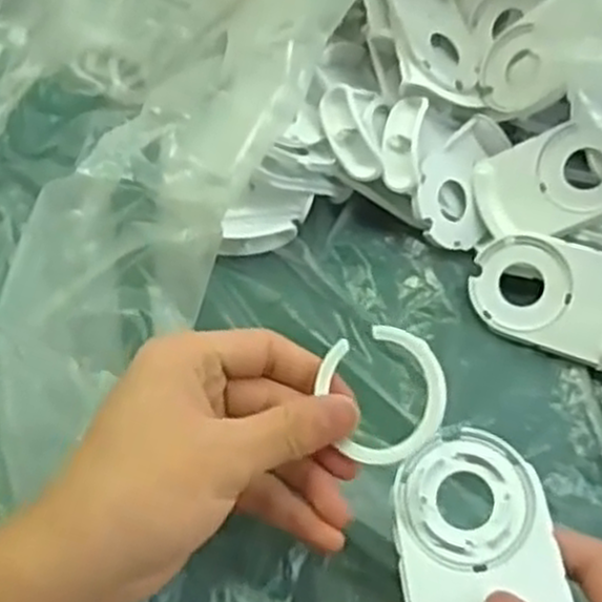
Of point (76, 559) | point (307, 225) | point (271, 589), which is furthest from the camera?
point (307, 225)

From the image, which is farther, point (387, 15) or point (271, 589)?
point (387, 15)

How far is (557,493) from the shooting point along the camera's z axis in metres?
0.40

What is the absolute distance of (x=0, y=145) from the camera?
0.46m

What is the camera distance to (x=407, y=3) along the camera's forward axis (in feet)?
1.50

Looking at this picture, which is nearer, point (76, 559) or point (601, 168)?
point (76, 559)

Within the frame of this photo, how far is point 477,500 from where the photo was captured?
321 mm

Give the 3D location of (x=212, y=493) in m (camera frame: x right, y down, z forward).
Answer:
(-0.030, 0.065, 0.285)

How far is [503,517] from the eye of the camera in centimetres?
31.5

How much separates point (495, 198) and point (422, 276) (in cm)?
6.3

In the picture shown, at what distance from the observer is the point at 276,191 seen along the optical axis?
45.8cm

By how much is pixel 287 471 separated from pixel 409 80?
0.23 m

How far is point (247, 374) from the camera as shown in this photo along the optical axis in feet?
1.07

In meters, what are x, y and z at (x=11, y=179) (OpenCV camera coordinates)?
(-0.169, -0.071, 0.458)

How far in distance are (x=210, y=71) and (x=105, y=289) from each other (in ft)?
0.43

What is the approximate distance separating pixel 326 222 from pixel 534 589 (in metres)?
0.23

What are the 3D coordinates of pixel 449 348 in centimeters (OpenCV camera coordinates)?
(7.8, 2.4, 43.1)

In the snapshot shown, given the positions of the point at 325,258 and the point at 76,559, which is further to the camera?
the point at 325,258

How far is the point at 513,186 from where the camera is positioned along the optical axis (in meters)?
0.45

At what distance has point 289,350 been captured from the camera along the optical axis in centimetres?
33.1

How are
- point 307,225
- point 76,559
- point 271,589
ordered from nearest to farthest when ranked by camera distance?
point 76,559 < point 271,589 < point 307,225

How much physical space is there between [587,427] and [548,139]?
15.5 cm

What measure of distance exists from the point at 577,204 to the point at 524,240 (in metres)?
0.04
